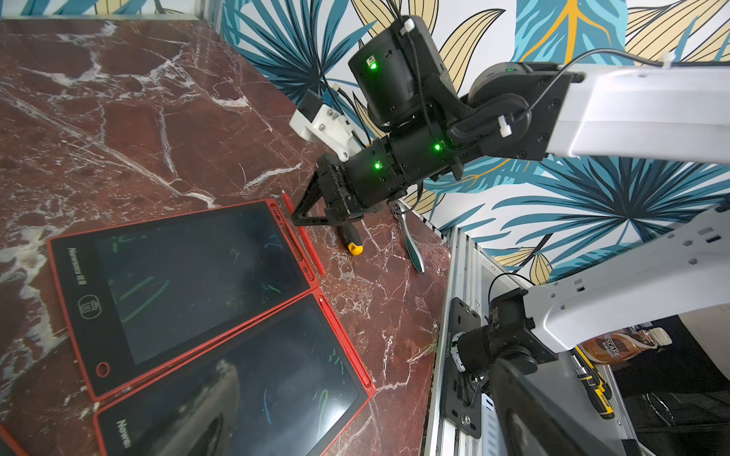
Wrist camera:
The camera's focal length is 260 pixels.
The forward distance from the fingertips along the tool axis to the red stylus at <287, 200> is 317 millimetres.
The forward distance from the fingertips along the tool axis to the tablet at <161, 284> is 143 millimetres.
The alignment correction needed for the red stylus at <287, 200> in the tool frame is 121 millimetres to the left and 60 millimetres down.
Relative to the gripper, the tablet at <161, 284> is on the left.
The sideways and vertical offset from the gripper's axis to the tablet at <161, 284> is 205 millimetres to the left and 76 millimetres down.
